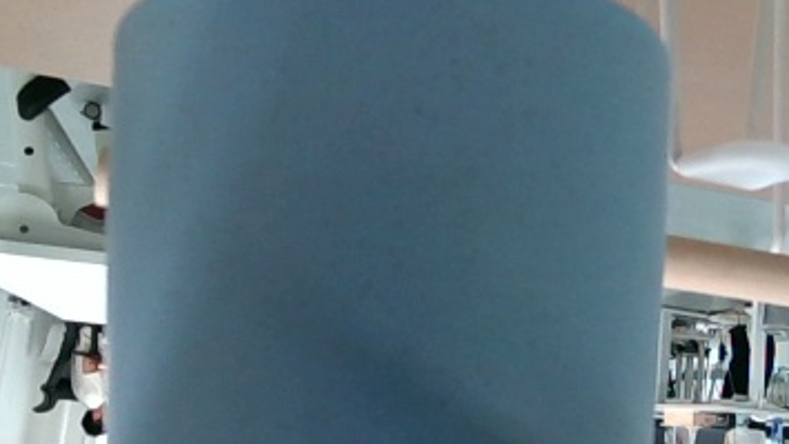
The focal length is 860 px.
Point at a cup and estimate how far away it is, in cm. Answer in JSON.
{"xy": [387, 371], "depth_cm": 8.1}
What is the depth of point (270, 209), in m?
0.080
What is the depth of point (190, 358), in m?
0.084
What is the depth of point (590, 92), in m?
0.086
